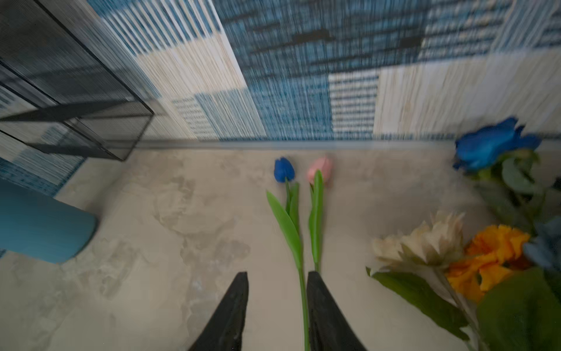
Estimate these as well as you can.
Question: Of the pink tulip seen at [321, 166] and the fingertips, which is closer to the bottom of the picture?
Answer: The fingertips

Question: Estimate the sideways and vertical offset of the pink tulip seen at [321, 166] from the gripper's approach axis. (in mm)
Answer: 73 millimeters right, then 43 millimeters down

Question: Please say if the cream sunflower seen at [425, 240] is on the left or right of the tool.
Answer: Right

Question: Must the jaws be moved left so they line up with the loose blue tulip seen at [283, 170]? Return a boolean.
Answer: False

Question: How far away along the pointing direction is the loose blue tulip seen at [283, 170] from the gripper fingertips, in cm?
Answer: 22.8 centimeters

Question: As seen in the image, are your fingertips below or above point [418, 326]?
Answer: Above

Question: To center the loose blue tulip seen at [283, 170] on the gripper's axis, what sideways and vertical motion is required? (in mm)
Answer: 14 millimeters right, then 53 millimeters down

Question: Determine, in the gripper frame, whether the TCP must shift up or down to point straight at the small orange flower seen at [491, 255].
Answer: Down

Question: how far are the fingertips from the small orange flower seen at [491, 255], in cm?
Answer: 20.1 centimeters

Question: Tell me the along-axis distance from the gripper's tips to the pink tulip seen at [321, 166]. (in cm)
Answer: 21.9 centimeters

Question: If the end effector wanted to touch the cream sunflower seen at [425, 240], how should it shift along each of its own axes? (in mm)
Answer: 134 millimeters right, then 42 millimeters down, then 69 millimeters forward

